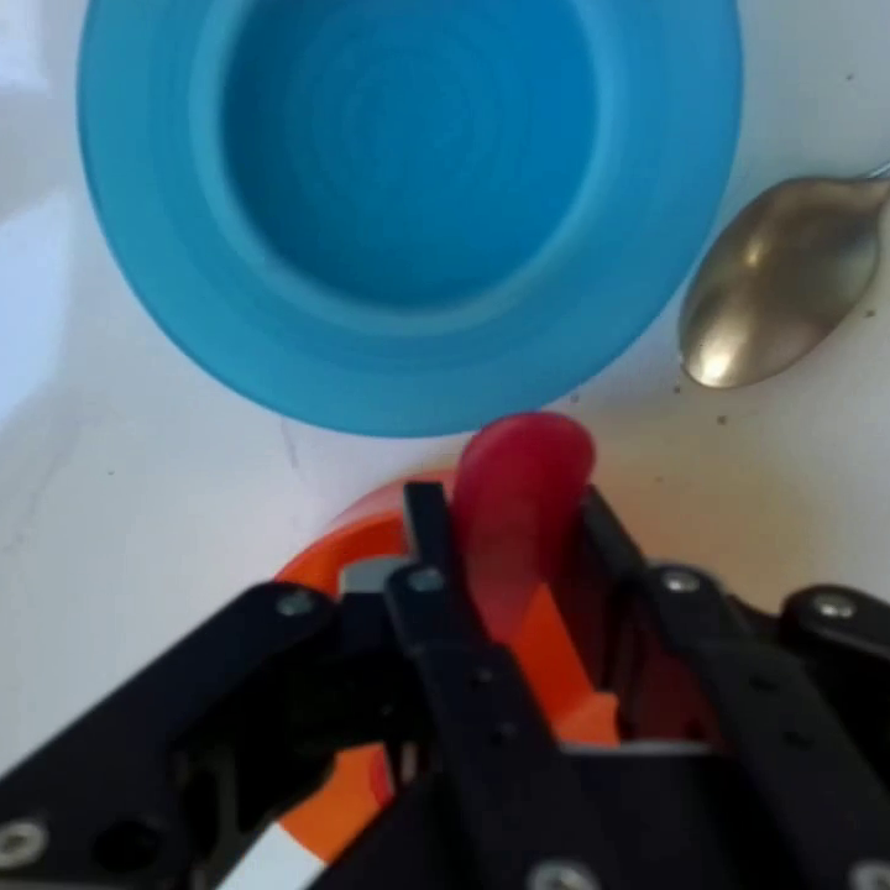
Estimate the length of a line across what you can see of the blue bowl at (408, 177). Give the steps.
Physical span ≈ 13.3 cm
Edge pixels: (99, 218), (712, 218)
Span in pixels = 712 − 99 = 613 px
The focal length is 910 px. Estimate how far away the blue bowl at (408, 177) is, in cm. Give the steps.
Depth = focal length × physical span / span in pixels = 910 × 13.3 / 613 = 19.7 cm
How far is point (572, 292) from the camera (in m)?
0.21
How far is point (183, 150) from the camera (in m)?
0.20
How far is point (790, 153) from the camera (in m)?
0.20
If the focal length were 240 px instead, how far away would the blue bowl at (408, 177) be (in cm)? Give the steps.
Depth = focal length × physical span / span in pixels = 240 × 13.3 / 613 = 5.2 cm
